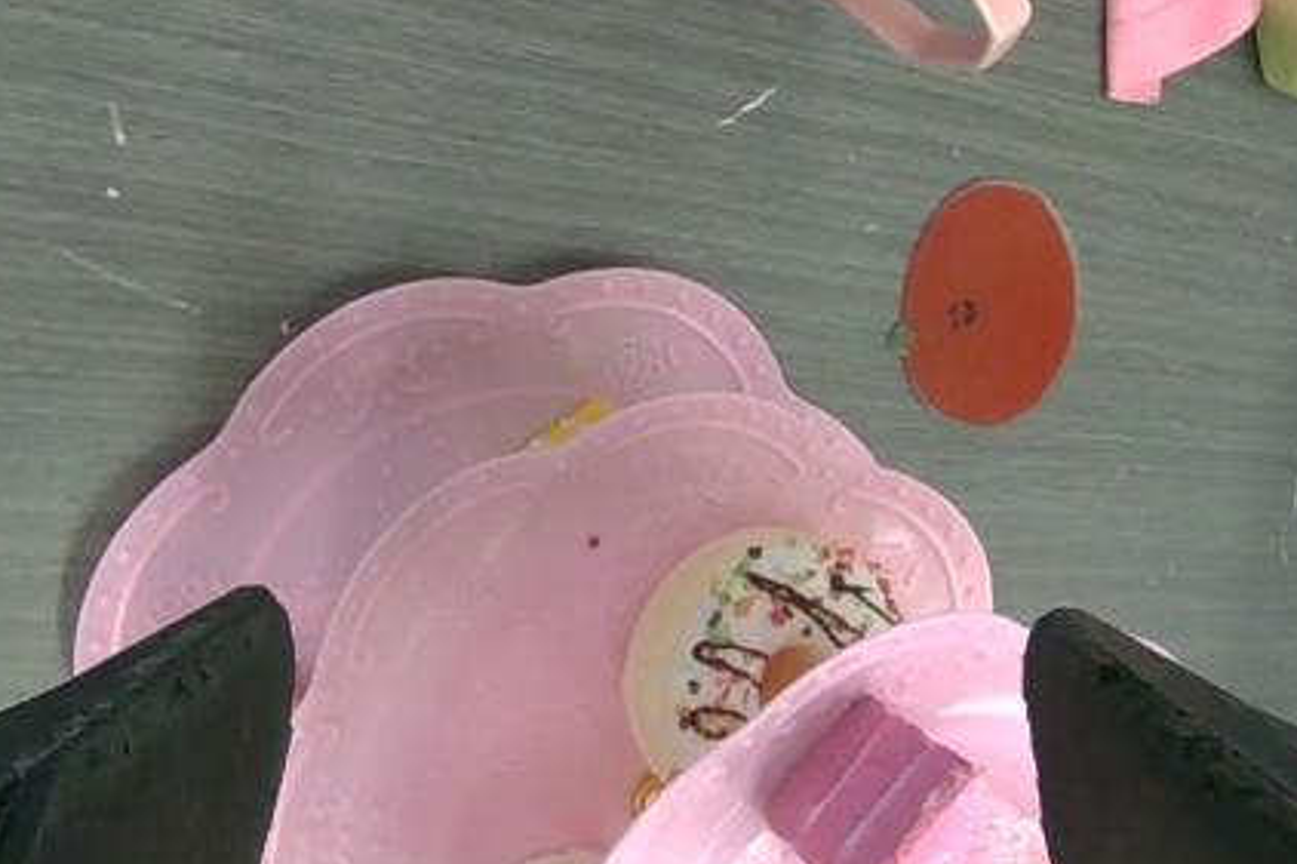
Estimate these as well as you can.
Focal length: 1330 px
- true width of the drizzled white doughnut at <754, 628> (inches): 1.2
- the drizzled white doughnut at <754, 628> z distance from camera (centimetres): 29.6
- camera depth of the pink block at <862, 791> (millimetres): 199
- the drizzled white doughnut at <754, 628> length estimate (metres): 0.064
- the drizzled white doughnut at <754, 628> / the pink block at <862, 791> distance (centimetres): 9.8
